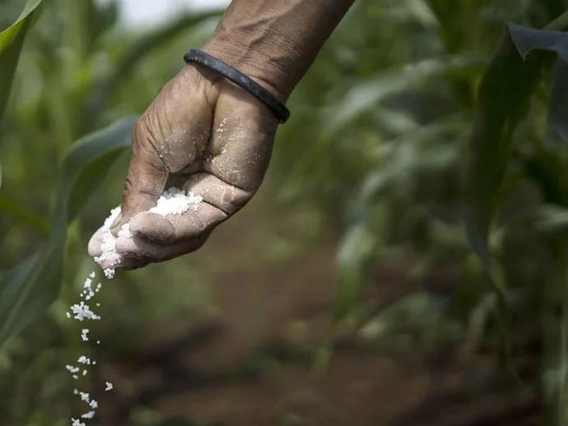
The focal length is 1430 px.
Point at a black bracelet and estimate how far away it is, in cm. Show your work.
Location: (240, 81)
Edge pixels: (189, 50), (290, 114)
Span in pixels = √((290 - 189)² + (114 - 50)²) = 120 px
Real span ≈ 6.6 cm
Distance = focal length · real span / span in pixels = 1430 · 6.6 / 120 = 78.7 cm
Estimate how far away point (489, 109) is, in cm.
93.8
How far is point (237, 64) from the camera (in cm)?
79.5
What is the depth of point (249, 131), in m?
0.792
